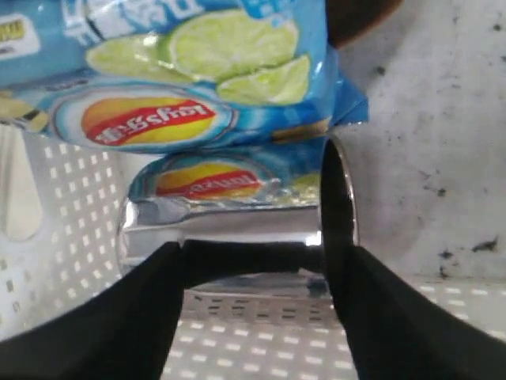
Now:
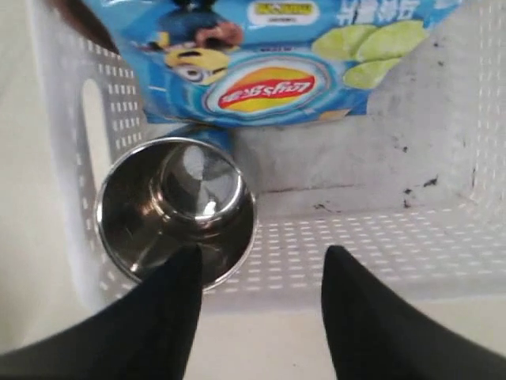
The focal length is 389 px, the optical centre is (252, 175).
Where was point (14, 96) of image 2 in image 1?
hidden
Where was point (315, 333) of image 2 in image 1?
out of view
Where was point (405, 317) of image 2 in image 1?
on the gripper
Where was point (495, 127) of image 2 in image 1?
out of view
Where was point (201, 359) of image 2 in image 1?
out of view
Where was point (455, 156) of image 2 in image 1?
out of view
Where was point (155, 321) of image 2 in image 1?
on the gripper
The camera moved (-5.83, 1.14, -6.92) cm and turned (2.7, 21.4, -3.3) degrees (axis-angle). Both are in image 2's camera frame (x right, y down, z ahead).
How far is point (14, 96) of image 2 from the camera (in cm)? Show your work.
Match in image 1: hidden, so can't triangulate
Depth ~ 23.3 cm
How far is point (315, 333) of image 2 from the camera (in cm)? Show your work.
Match in image 1: out of view, so can't triangulate
Depth ~ 26.3 cm
